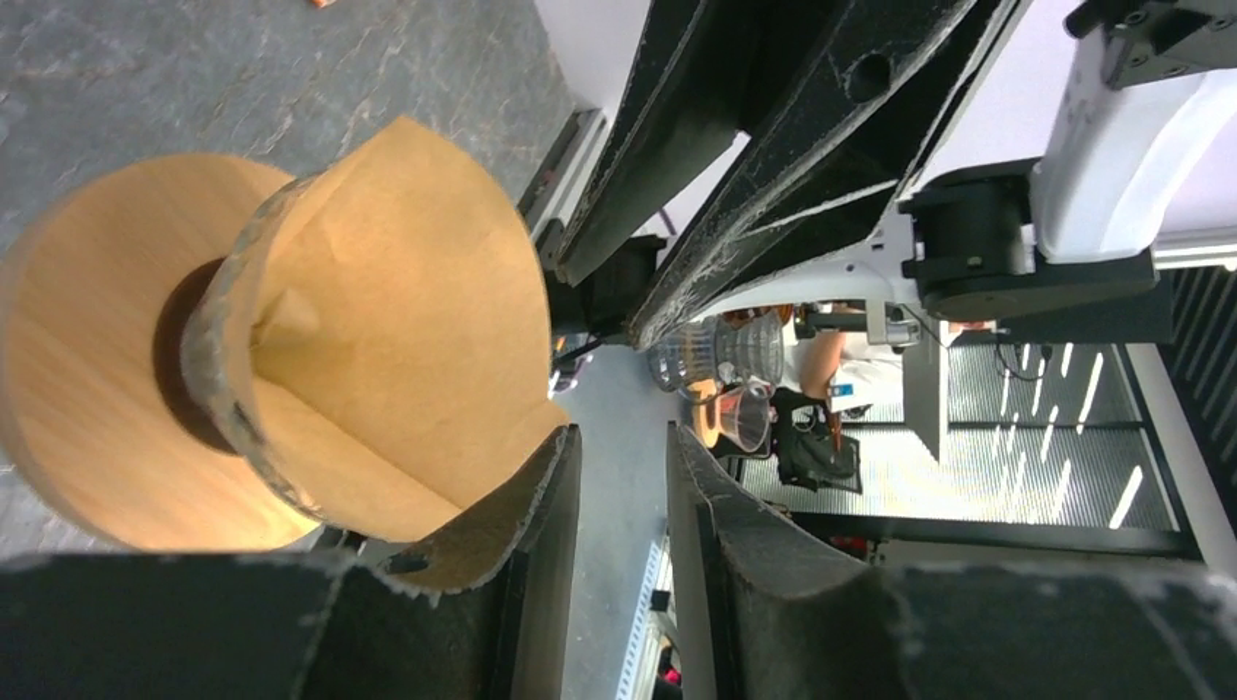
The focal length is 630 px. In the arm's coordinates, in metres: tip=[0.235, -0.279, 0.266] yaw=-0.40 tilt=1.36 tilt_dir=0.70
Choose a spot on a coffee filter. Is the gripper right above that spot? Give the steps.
Coffee filter: pixel (394, 292)
Where the gripper would land: (361, 435)
Gap right in the picture ≈ 0.010 m
Gap up in the picture ≈ 0.046 m
Picture right, in the arm's axes = (cos(yaw), sin(yaw)) = (cos(-0.40), sin(-0.40)) = (0.921, -0.389)
Picture up, in the arm's axes = (-sin(yaw), cos(yaw)) = (0.389, 0.921)
Move = gap right × picture right + gap up × picture up = 0.010 × (0.921, -0.389) + 0.046 × (0.389, 0.921) = (0.027, 0.038) m
Goal = tip + move = (0.235, -0.279) + (0.027, 0.038) = (0.262, -0.241) m
Length of the move = √(0.027² + 0.038²) = 0.047 m
Lined up (within 0.02 m)? 0.047 ≥ 0.02, so no
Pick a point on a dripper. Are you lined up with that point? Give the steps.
Dripper: pixel (225, 358)
Where the gripper would land: (361, 435)
Gap right in the picture ≈ -0.064 m
Gap up in the picture ≈ 0.011 m
Picture right, in the arm's axes = (cos(yaw), sin(yaw)) = (cos(-0.40), sin(-0.40)) = (0.921, -0.389)
Picture up, in the arm's axes = (-sin(yaw), cos(yaw)) = (0.389, 0.921)
Move = gap right × picture right + gap up × picture up = -0.064 × (0.921, -0.389) + 0.011 × (0.389, 0.921) = (-0.055, 0.035) m
Goal = tip + move = (0.235, -0.279) + (-0.055, 0.035) = (0.180, -0.244) m
Length of the move = √((-0.055)² + 0.035²) = 0.065 m
Lined up (within 0.02 m)? 0.065 ≥ 0.02, so no
